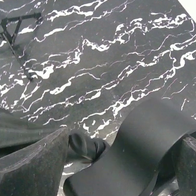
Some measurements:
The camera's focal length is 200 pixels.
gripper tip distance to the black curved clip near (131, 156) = 19 millimeters
